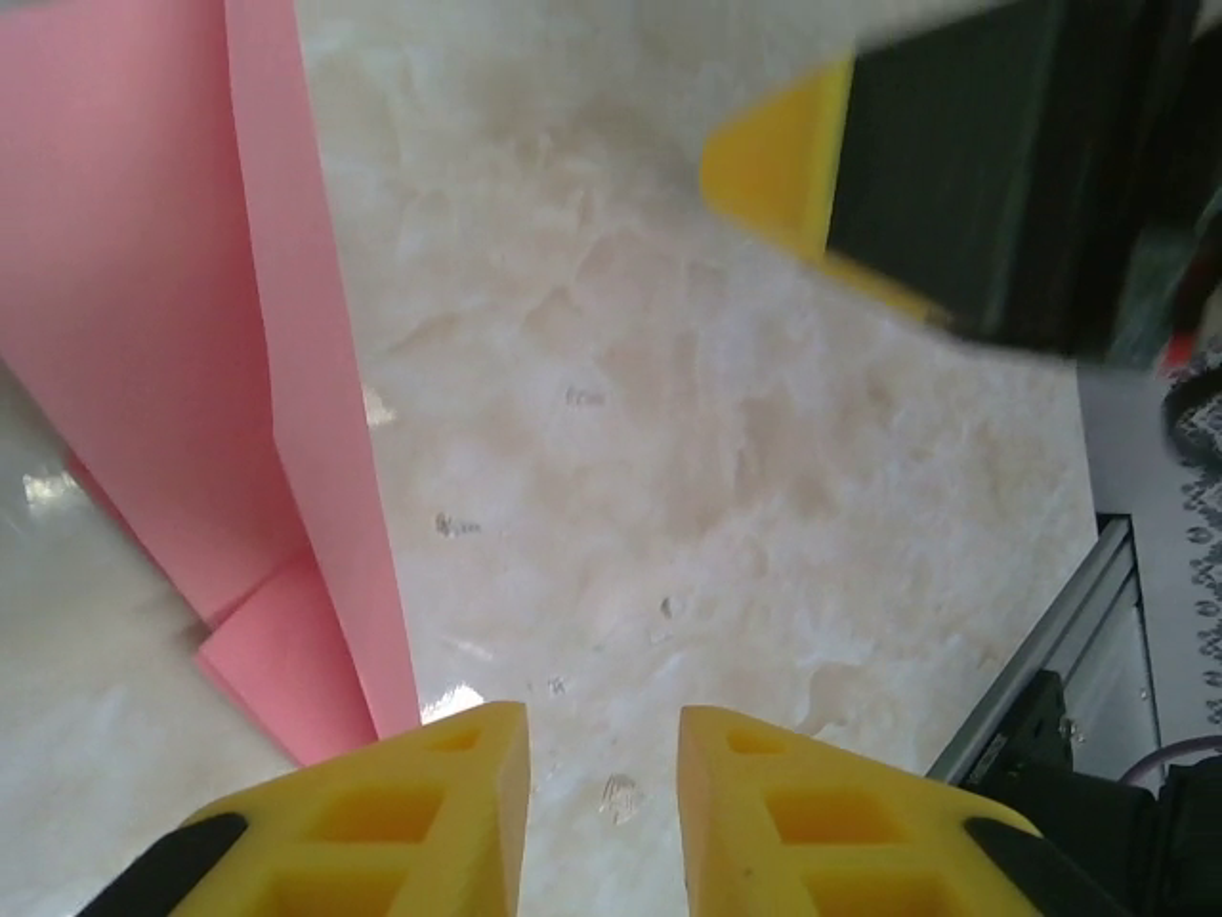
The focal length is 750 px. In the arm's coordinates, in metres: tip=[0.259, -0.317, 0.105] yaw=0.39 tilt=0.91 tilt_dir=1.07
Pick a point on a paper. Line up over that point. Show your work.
Paper: at (174, 383)
Spot straight below the gripper: (301, 645)
Offset right in the picture: about -0.026 m
Offset up in the picture: about 0.052 m
Picture right, in the arm's axes = (cos(yaw), sin(yaw)) = (cos(0.39), sin(0.39)) = (0.925, 0.380)
Picture up, in the arm's axes = (-sin(yaw), cos(yaw)) = (-0.380, 0.925)
Move = offset right * picture right + offset up * picture up = -0.026 * (0.925, 0.380) + 0.052 * (-0.380, 0.925) = (-0.044, 0.038) m
Target = tip + move = (0.259, -0.317) + (-0.044, 0.038) = (0.215, -0.279) m
Distance to move = sqrt((-0.044)^2 + 0.038^2) = 0.058 m
Lined up before the move (within 0.02 m)? 0.058 >= 0.02, so no
